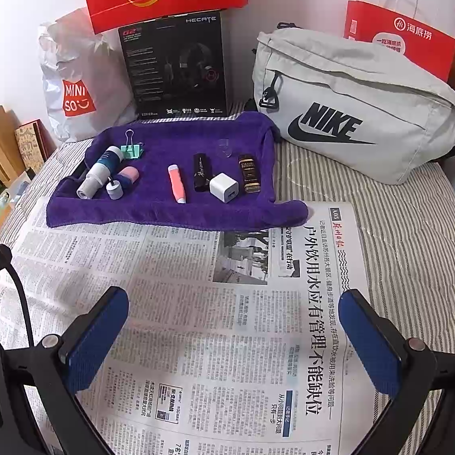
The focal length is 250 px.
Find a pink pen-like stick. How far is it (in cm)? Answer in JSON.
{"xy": [176, 183], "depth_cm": 34.6}
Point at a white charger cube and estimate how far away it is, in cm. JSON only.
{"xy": [224, 187], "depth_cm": 31.6}
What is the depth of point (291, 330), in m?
0.221
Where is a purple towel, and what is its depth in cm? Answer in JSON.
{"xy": [156, 215], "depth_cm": 30.3}
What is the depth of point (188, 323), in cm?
23.3
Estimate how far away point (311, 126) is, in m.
0.358
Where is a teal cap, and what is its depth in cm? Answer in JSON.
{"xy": [99, 171], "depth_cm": 35.2}
